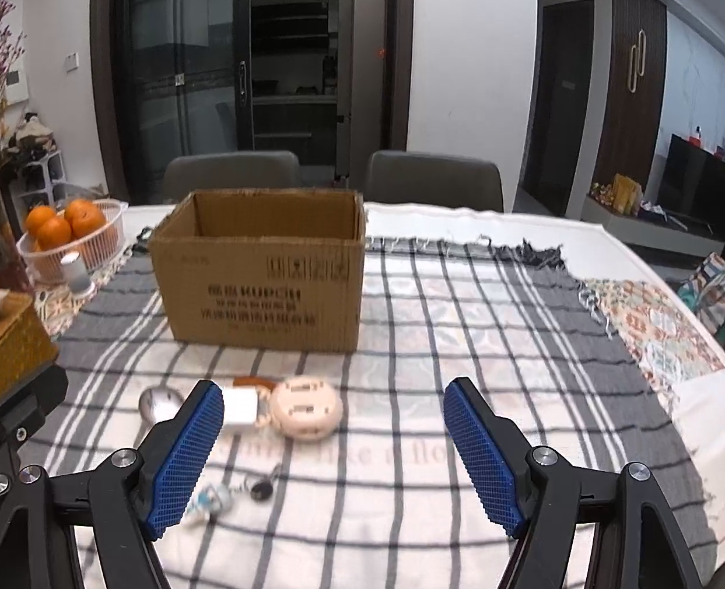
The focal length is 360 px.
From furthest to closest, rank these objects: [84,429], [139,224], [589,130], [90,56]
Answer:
[589,130]
[90,56]
[139,224]
[84,429]

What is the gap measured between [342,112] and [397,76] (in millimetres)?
412

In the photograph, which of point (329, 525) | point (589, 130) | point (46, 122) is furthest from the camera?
point (589, 130)

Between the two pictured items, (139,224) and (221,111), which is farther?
(221,111)

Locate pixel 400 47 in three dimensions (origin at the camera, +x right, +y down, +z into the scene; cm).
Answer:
(18.2, -103.8, 125.5)

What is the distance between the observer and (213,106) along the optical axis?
4.773 feet

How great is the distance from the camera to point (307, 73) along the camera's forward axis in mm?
3161

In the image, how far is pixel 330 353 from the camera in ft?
1.385

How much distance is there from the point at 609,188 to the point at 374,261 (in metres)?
2.624

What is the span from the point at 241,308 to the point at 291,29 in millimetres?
3572

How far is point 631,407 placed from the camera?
0.355m

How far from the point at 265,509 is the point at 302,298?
0.693 ft

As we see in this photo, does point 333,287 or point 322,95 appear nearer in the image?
point 333,287

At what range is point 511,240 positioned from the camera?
0.724 meters

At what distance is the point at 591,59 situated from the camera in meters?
2.016

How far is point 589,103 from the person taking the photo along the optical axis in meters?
2.203

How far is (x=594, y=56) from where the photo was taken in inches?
77.44

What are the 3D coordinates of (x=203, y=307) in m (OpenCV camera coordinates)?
(-0.177, 0.015, 0.376)

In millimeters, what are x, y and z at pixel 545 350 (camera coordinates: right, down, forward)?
(251, 77, 443)

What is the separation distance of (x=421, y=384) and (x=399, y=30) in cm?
145.8

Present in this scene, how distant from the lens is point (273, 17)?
2622 millimetres

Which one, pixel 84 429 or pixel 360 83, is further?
pixel 360 83

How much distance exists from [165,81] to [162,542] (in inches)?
73.62
